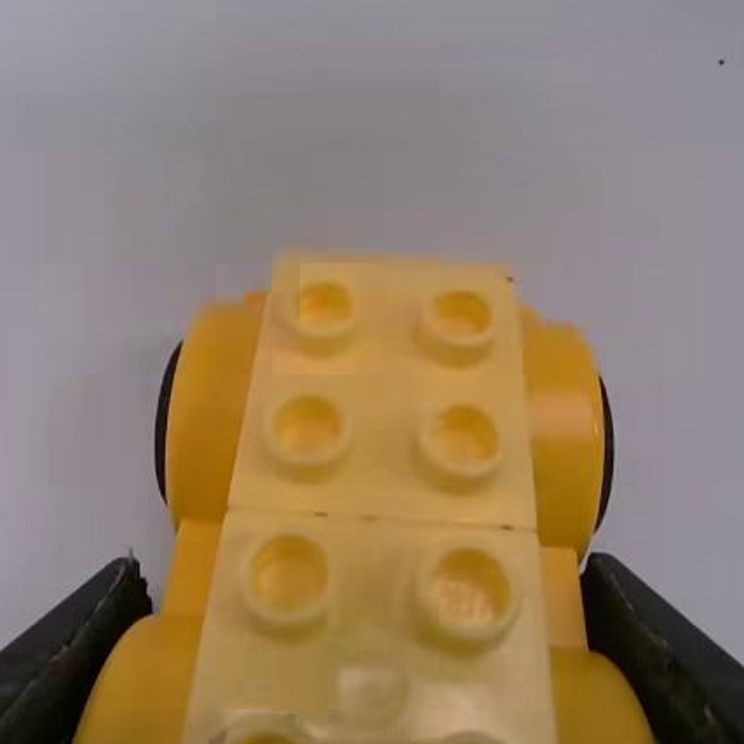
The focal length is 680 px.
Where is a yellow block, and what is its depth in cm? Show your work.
Position in the image: (387, 642)
Edge pixels: (202, 636), (546, 636)
Apparent span = 546 - 202 = 344 px
Physical span ≈ 2.9 cm
Distance from the camera = focal length * physical span / apparent span = 680 * 2.9 / 344 = 5.7 cm
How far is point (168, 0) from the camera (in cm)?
20.4
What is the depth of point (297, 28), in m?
0.195
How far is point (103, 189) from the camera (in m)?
0.154
